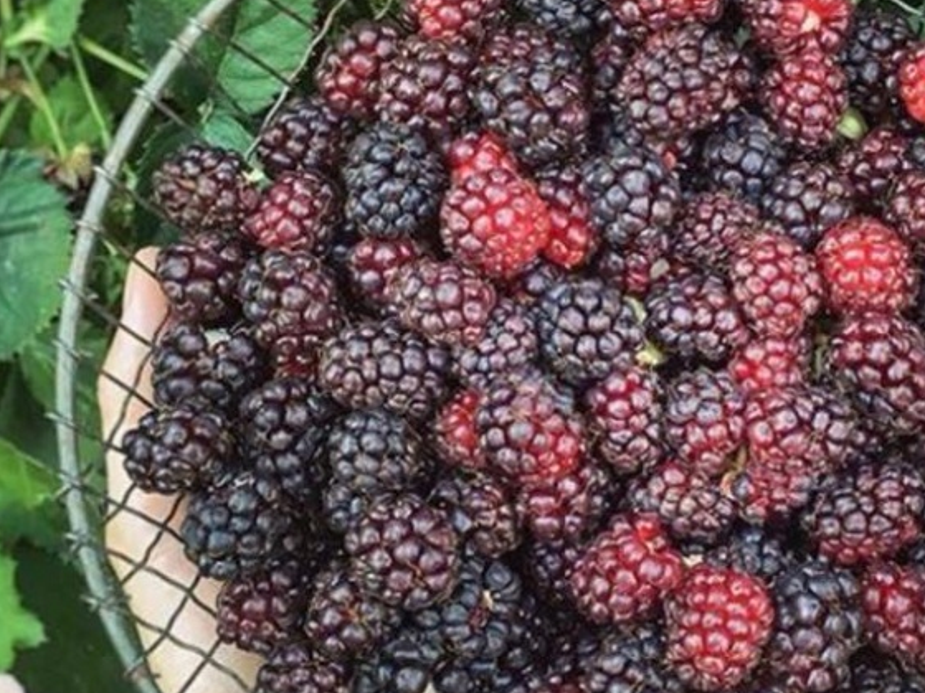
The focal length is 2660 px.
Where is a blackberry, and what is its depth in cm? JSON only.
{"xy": [532, 94], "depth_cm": 59.9}
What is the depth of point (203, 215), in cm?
61.7
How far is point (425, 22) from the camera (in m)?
0.624
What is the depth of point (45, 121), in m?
0.646
